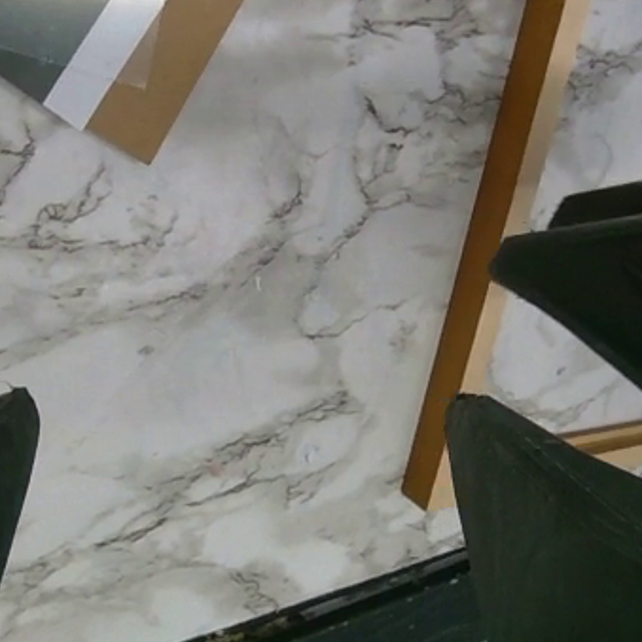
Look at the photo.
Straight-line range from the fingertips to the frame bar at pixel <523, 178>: 8.7 in.
